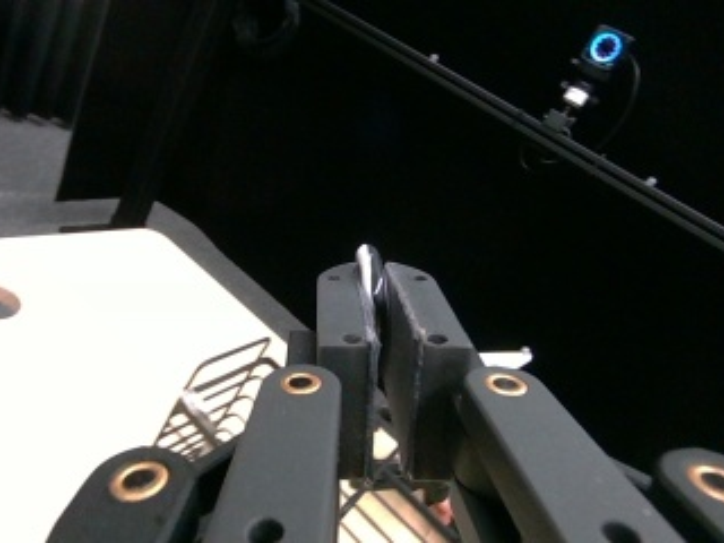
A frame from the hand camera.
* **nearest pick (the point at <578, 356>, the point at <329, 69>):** the point at <578, 356>
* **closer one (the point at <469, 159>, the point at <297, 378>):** the point at <297, 378>
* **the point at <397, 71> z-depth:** 1.30 meters
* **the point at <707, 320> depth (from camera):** 1.06 meters
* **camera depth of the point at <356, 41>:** 1.34 meters
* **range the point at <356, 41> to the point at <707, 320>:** 1.07 meters
